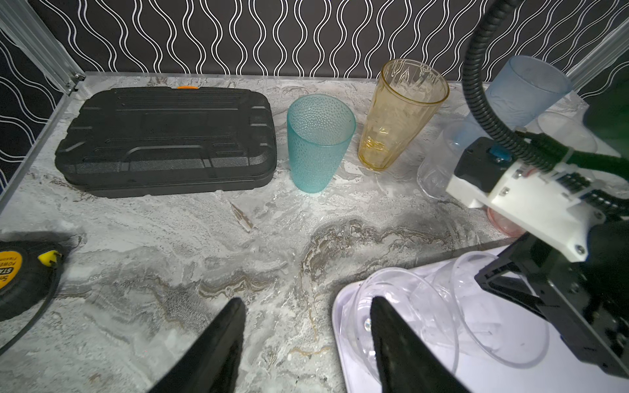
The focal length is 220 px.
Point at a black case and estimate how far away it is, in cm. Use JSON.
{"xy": [156, 141], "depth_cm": 26.7}
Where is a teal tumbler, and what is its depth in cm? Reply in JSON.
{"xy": [319, 119], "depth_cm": 28.4}
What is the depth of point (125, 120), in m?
0.28
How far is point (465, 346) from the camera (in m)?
0.24
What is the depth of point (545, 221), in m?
0.16
